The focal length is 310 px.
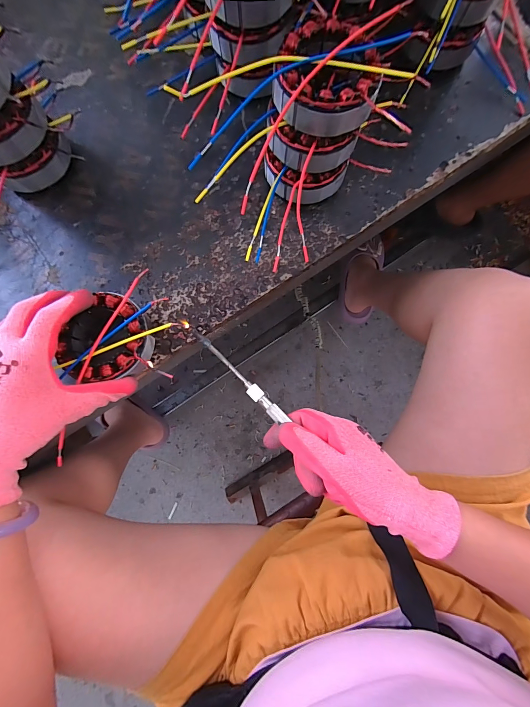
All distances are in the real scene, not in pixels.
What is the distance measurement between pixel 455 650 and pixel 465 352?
25.1 centimetres

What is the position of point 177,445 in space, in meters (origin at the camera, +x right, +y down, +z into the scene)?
(-0.239, 0.251, 0.853)

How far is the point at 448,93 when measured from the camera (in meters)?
0.373

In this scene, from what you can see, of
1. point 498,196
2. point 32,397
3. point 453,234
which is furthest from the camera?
point 453,234

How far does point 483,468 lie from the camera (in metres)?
0.316

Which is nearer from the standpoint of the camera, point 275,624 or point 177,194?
point 275,624

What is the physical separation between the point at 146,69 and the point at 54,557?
21.41 inches

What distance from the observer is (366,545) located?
321mm

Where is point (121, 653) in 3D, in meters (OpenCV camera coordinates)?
(-0.130, 0.271, 0.281)

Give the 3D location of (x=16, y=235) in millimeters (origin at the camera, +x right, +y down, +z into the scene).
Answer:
(-276, -131, 344)

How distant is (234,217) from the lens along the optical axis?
34.8cm

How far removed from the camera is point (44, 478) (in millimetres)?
353

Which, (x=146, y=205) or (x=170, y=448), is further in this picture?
(x=170, y=448)

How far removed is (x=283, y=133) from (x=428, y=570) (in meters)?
0.429

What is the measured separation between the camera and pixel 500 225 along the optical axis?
925 mm

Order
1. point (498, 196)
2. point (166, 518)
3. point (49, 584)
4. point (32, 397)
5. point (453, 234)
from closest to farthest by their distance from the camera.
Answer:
point (32, 397), point (49, 584), point (498, 196), point (453, 234), point (166, 518)

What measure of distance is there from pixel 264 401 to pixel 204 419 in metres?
0.619

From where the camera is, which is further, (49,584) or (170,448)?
(170,448)

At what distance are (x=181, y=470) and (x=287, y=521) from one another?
1.602 ft

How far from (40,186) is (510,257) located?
3.682 ft

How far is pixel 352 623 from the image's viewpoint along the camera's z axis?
0.920 feet

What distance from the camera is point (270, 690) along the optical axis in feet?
0.793

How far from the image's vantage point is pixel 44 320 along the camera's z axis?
24.6cm
